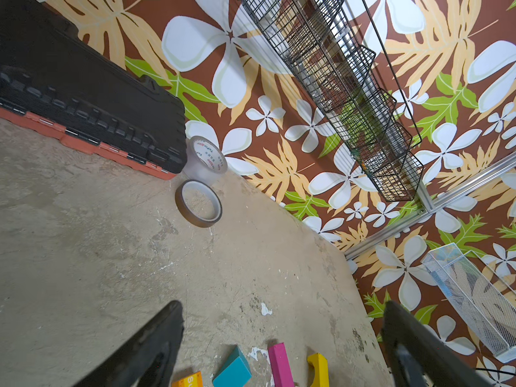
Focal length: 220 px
Q: lateral offset of the yellow block at (317, 360) from the gripper fingers, in cm? Roughly is fine.
A: My estimate is 7 centimetres to the right.
Q: The yellow block at (317, 360) relative to the end effector axis, up/down, as seen from the wrist camera, in cm? Roughly is fine.
A: Target offset 36 centimetres down.
